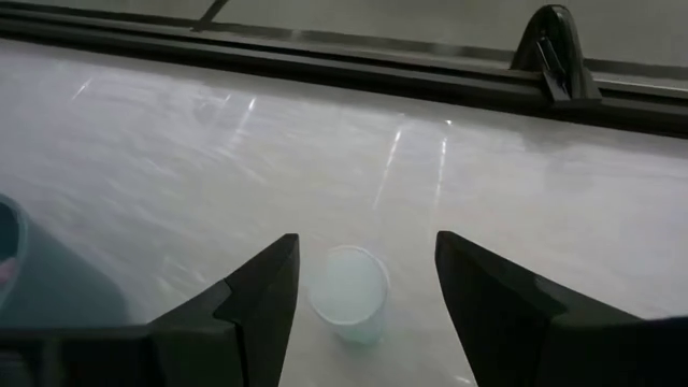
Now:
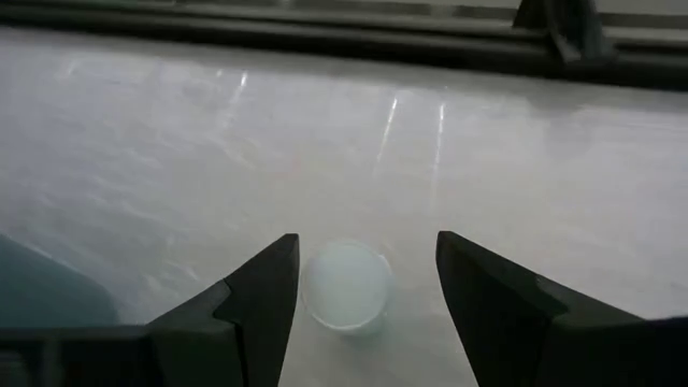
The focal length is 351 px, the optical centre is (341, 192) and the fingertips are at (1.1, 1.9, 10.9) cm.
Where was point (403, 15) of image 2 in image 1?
[407, 52]
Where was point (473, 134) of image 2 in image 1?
[472, 162]
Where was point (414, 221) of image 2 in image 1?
[415, 233]
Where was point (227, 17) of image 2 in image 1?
[240, 46]
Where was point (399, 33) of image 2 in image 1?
[403, 68]
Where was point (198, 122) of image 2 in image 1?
[209, 138]
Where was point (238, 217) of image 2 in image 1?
[245, 224]
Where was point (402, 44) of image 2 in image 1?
[407, 78]
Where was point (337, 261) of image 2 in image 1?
[338, 264]
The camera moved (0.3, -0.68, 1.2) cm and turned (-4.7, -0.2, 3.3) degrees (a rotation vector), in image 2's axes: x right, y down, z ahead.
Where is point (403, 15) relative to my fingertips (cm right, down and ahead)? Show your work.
Same point in image 1: (407, 52)
Lens distortion: small
Corrected for the turn = (407, 52) rotated by (4.7, 0.2, -3.3) degrees = (401, 14)
Disparity in x = 401 - 403 = -2 px, too small to triangulate
Depth ≈ 22.1 cm
Right of the camera = (x - centre x) × depth / focal length = (403 - 341) × 22.1 / 351 = 3.9 cm
Down from the camera = (y - centre y) × depth / focal length = (15 - 192) × 22.1 / 351 = -11.1 cm
From the fingertips = (right, down, depth) - fingertips = (3.9, -11.1, 22.1) - (1.1, 1.9, 10.9) = (2.8, -13.0, 11.2) cm
Between the fingers? no
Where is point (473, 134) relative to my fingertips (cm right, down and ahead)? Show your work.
Same point in image 1: (472, 162)
Lens distortion: small
Corrected for the turn = (472, 162) rotated by (4.7, 0.2, -3.3) degrees = (472, 125)
Disparity in y = 125 - 134 = -9 px, too small to triangulate
Depth ≈ 18.6 cm
Right of the camera = (x - centre x) × depth / focal length = (473 - 341) × 18.6 / 351 = 7.0 cm
Down from the camera = (y - centre y) × depth / focal length = (134 - 192) × 18.6 / 351 = -3.1 cm
From the fingertips = (right, down, depth) - fingertips = (7.0, -3.1, 18.6) - (1.1, 1.9, 10.9) = (5.9, -5.0, 7.7) cm
Between the fingers? no
